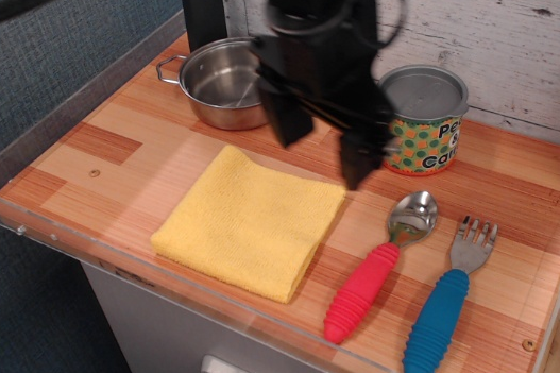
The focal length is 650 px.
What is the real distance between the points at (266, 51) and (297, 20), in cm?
6.0
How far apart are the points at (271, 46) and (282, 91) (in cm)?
2.7
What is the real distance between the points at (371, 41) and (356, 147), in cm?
5.6
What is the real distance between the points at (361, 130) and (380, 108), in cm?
1.7
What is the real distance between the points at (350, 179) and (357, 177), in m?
0.008
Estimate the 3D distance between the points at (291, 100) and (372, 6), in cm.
8.8
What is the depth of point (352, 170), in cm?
35.3
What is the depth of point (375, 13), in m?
0.324
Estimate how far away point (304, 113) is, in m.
0.398
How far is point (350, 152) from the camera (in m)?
0.340
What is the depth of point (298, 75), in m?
0.332
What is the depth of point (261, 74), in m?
0.366
